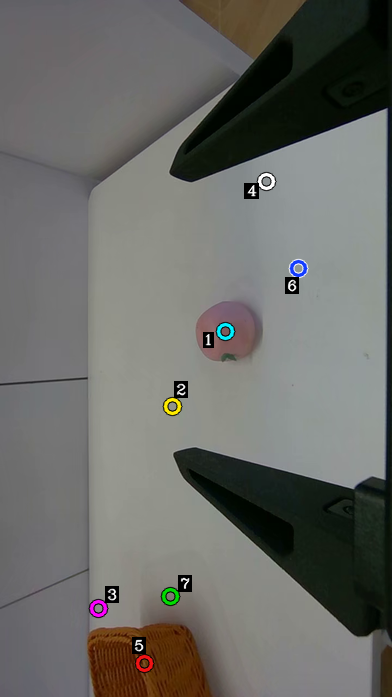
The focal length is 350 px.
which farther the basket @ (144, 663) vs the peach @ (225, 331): the basket
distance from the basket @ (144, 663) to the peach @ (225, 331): 0.401m
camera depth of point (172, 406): 0.472m
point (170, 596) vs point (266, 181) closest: point (266, 181)
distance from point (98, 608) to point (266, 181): 0.791m
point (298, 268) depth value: 0.314m
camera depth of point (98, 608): 0.678m
